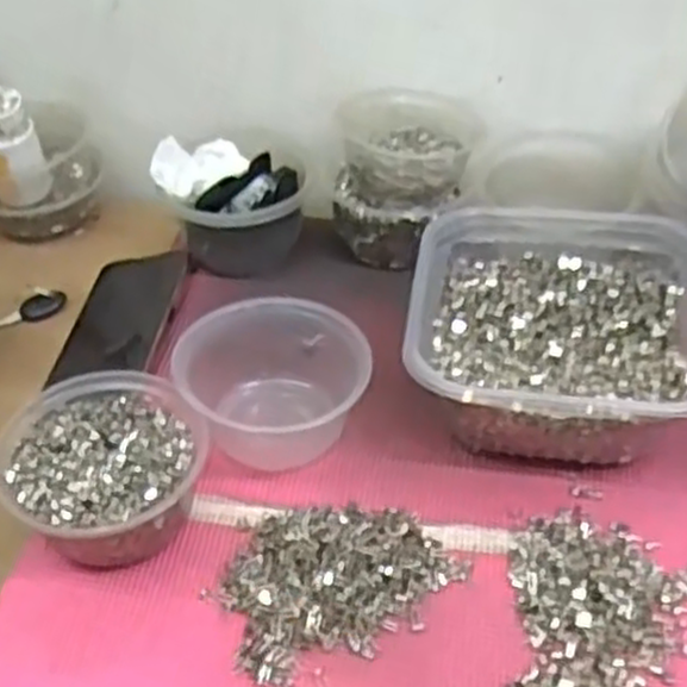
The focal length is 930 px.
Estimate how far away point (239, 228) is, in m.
0.669
